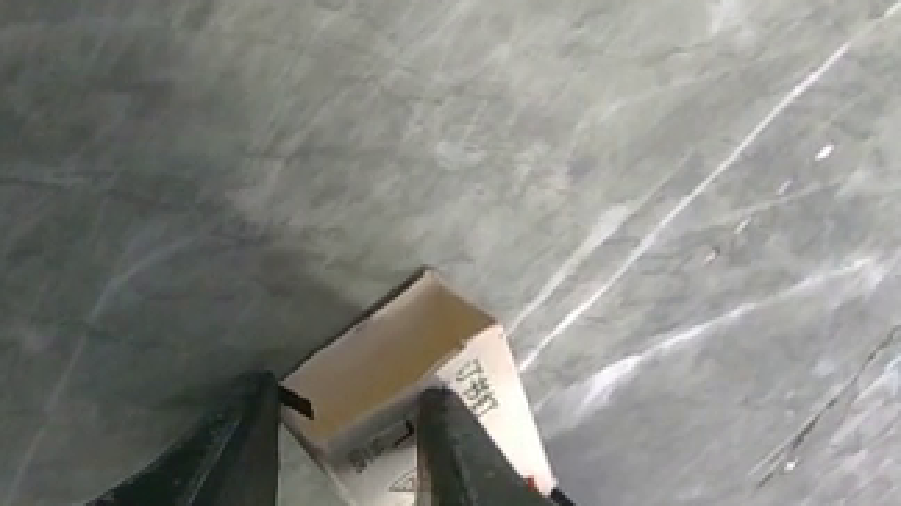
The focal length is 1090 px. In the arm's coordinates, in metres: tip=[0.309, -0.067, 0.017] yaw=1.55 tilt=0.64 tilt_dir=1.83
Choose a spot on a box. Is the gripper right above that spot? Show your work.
Box: at (429, 337)
Going straight down, the gripper lands at: (348, 405)
Offset right in the picture ≈ 0.013 m
Offset up in the picture ≈ 0.007 m
Picture right, in the arm's axes = (cos(yaw), sin(yaw)) = (cos(1.55), sin(1.55)) = (0.021, 1.000)
Picture up, in the arm's axes = (-sin(yaw), cos(yaw)) = (-1.000, 0.021)
Move = offset right × picture right + offset up × picture up = 0.013 × (0.021, 1.000) + 0.007 × (-1.000, 0.021) = (-0.007, 0.013) m
Target = tip + move = (0.309, -0.067) + (-0.007, 0.013) = (0.302, -0.054) m
Distance to move = √((-0.007)² + 0.013²) = 0.015 m
Lined up (within 0.02 m)? 0.015 < 0.02, so yes
